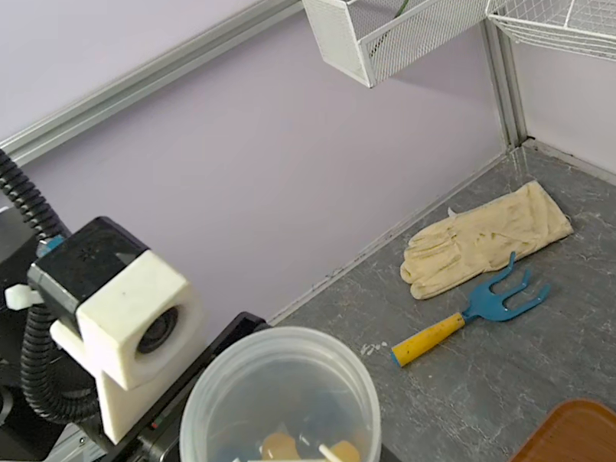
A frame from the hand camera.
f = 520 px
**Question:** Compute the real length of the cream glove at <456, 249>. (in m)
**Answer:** 0.246 metres

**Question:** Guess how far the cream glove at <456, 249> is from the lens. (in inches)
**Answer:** 30.0 inches

